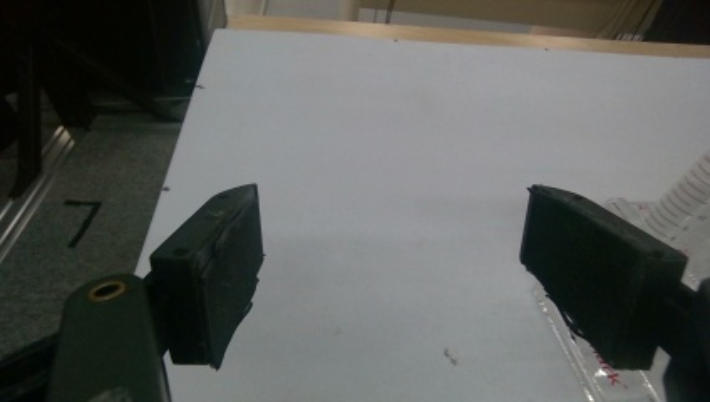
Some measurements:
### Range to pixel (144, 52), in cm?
116.0 cm

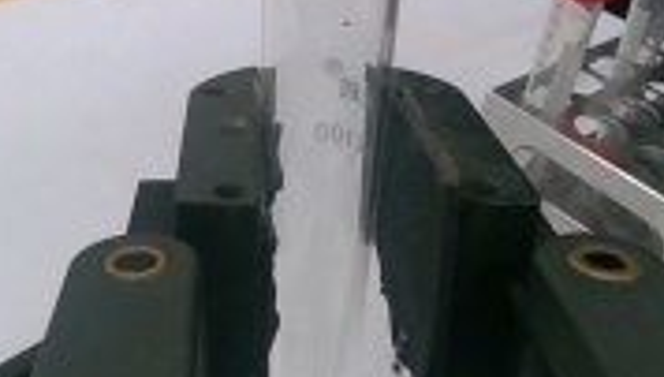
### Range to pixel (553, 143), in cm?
30.9 cm

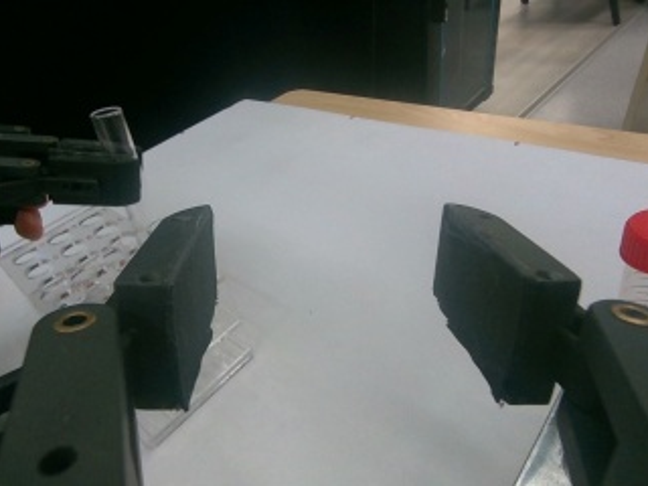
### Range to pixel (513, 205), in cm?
37.1 cm

